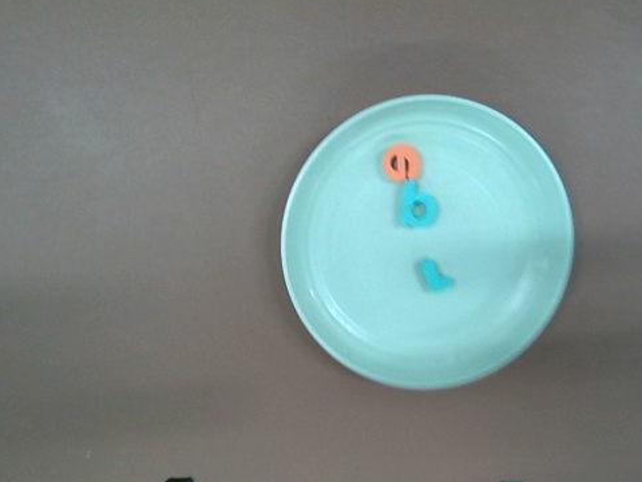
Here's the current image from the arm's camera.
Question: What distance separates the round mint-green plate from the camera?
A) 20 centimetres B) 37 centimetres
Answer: B)

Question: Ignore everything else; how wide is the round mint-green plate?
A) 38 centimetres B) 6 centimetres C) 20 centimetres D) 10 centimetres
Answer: C)

